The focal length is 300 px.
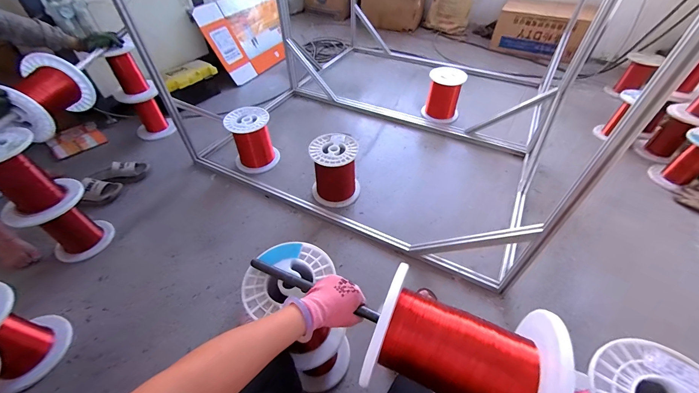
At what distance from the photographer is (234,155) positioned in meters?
1.469

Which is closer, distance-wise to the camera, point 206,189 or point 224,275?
point 224,275

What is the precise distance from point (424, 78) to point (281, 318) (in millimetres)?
2030

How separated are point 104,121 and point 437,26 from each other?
243.6cm

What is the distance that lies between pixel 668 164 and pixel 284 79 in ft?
6.597

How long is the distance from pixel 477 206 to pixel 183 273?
1.167 meters

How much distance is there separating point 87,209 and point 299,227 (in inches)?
35.60

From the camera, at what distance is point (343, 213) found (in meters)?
1.223

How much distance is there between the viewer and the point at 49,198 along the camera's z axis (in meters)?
1.002

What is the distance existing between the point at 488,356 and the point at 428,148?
126.1cm

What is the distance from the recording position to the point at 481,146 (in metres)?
1.562

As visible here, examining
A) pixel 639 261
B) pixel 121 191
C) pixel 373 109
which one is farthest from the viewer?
pixel 373 109

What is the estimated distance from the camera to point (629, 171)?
131.6 cm

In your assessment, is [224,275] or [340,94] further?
[340,94]

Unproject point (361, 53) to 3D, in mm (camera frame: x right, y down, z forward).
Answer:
(99, -1130, 2337)

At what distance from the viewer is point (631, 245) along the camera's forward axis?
1090 millimetres

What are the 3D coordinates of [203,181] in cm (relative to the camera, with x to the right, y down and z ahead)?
(-65.8, -6.8, 133.3)

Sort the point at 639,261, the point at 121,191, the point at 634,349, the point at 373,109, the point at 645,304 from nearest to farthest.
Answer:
the point at 634,349, the point at 645,304, the point at 639,261, the point at 121,191, the point at 373,109

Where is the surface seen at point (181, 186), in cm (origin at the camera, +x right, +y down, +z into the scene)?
(-74.1, -4.6, 130.6)

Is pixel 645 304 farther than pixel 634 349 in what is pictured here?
Yes

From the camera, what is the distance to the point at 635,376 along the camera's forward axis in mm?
437

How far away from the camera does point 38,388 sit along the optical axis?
824 millimetres

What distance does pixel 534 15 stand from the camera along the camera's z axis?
80.93 inches
